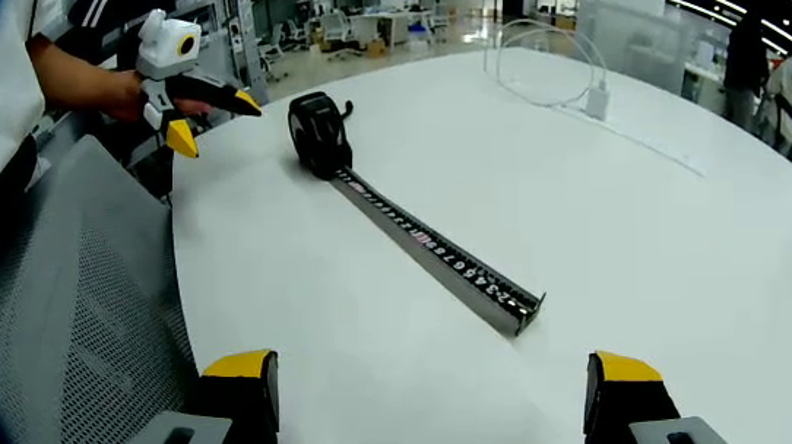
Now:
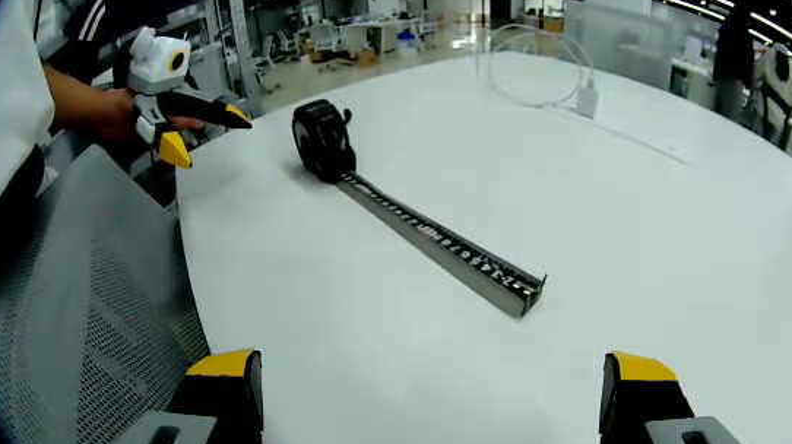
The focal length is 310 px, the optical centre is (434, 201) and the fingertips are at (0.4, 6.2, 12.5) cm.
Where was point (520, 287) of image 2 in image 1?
[515, 305]
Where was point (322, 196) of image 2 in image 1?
[315, 193]
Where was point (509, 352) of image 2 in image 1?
[502, 369]
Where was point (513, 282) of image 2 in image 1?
[509, 299]
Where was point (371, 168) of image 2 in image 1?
[368, 166]
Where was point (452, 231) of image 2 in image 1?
[447, 239]
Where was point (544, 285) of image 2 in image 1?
[542, 304]
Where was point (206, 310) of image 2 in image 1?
[191, 308]
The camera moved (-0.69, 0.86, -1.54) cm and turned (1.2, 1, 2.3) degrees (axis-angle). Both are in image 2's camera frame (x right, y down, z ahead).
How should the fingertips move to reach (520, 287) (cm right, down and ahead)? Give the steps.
Same point in image 1: (515, 305)
Lens distortion: too large to triangulate
Estimated depth ≈ 19.4 cm
Right of the camera ≈ 5.7 cm
Down from the camera ≈ 5.7 cm
From the fingertips = (right, down, depth) − fingertips = (5.7, 5.7, 19.4) − (0.4, 6.2, 12.5) = (5.3, -0.5, 6.9) cm
Between the fingers? no
